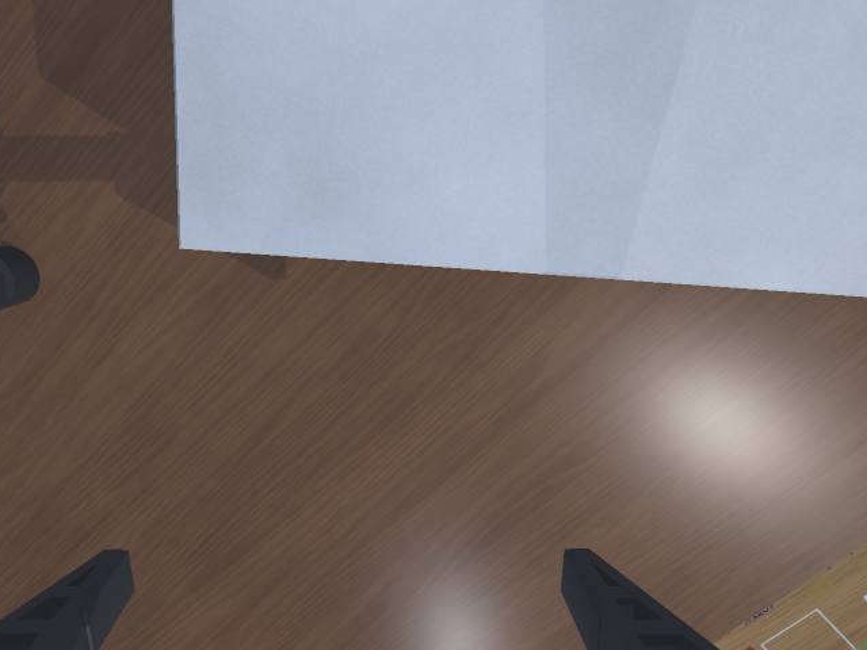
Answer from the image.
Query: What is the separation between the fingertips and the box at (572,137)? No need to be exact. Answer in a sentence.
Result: From the end effector fingertips to the box it is 5 in.
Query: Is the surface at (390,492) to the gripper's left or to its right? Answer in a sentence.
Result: Horizontally, the surface at (390,492) is offset from the gripper to the right.
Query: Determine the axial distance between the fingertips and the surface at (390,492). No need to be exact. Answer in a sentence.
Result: Counting only the direction the gripper points, the surface at (390,492) is ahead of the jaw tips by 4 in.
